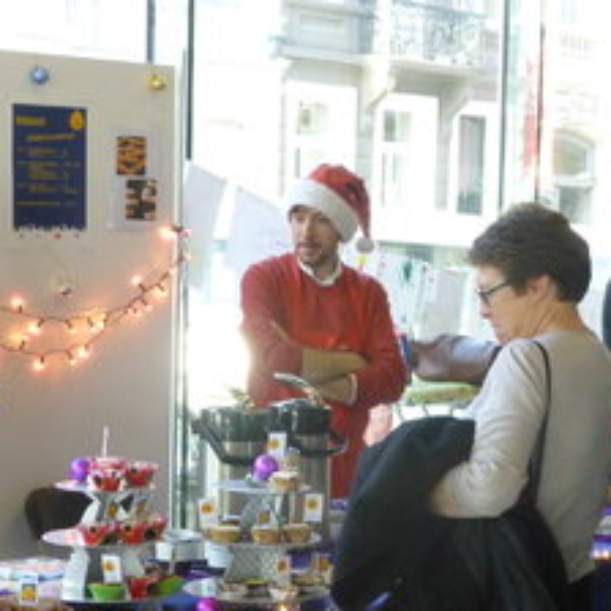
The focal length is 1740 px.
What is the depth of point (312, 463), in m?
3.566
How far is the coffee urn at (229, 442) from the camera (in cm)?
353.5
